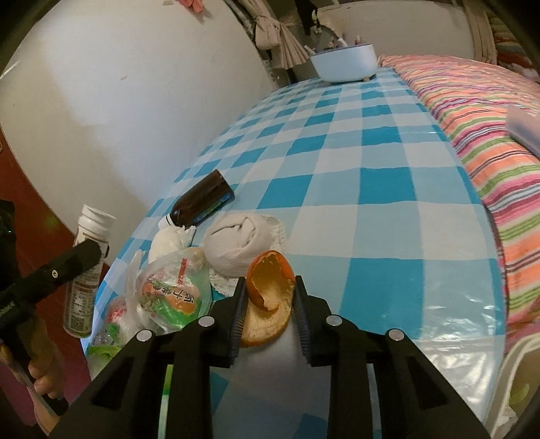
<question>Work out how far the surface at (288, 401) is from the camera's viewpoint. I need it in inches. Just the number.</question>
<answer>3.7</answer>
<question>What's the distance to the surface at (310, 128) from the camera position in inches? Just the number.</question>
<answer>13.2</answer>
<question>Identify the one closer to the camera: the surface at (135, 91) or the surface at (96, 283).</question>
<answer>surface at (96, 283)</answer>
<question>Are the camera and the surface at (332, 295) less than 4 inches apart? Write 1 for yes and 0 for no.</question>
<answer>0</answer>
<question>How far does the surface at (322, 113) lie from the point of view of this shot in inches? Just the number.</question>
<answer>14.6</answer>
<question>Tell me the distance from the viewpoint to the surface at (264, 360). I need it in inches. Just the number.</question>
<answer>4.7</answer>
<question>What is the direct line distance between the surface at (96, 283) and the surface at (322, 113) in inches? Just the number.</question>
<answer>17.7</answer>
